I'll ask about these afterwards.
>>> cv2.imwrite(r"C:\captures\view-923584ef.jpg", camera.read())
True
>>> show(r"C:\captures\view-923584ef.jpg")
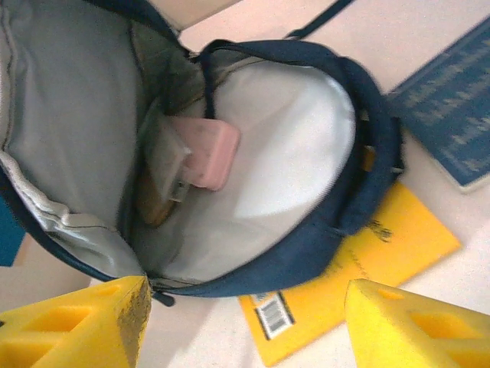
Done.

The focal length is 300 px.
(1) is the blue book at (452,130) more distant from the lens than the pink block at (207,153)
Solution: nope
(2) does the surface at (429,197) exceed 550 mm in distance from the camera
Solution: nope
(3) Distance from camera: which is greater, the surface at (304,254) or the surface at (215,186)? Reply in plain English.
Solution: I'd go with the surface at (215,186).
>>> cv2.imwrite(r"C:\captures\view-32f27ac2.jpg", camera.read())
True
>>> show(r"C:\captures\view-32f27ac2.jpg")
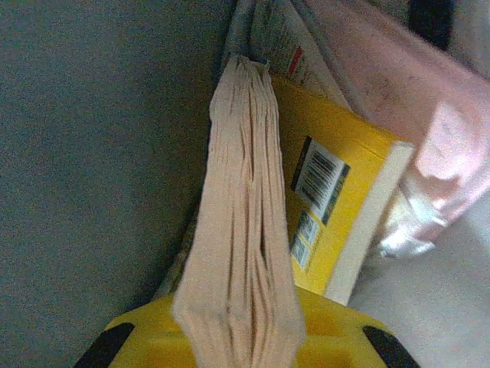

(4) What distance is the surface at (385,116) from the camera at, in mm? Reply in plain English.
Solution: It's about 150 mm away.
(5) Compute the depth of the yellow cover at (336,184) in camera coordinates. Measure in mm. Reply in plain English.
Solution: Looks like 154 mm.
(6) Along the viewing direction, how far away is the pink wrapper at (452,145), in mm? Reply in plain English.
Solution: 128 mm.
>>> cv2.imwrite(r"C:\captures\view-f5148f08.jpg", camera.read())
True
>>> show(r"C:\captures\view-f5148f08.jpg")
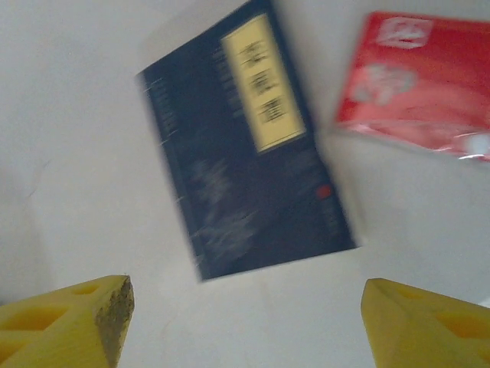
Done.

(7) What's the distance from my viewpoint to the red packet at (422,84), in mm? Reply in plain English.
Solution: Somewhere near 182 mm.
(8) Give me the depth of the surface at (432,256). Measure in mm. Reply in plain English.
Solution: About 187 mm from the camera.
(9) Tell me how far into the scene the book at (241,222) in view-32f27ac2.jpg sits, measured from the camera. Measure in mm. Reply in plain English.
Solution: That's 67 mm.
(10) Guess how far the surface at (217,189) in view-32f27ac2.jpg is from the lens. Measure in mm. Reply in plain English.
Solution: It's 71 mm away.
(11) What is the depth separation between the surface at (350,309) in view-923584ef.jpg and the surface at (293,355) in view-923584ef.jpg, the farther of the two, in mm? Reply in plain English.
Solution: About 197 mm.
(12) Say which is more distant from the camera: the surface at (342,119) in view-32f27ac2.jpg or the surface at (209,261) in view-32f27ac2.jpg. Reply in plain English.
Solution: The surface at (342,119) in view-32f27ac2.jpg lies farther out.
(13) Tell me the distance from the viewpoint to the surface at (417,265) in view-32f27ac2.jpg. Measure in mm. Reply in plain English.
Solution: Somewhere near 196 mm.
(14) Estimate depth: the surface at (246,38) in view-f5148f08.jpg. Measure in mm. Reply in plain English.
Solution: Its depth is about 218 mm.
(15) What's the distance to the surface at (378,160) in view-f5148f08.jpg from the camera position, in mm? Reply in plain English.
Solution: Depth: 198 mm.
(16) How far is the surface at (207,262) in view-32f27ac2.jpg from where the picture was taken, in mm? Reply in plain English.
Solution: It's 62 mm away.
